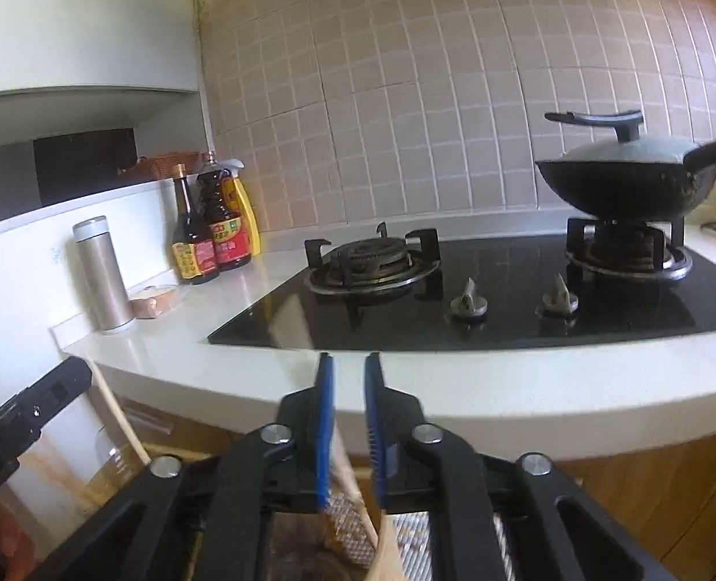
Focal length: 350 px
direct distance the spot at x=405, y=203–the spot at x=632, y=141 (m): 0.518
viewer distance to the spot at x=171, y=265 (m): 0.757
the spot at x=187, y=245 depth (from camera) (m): 0.699
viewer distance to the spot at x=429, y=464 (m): 0.073
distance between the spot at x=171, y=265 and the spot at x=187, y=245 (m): 0.101
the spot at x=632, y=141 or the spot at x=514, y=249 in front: spot at x=632, y=141
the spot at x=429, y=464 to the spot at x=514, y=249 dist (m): 0.563
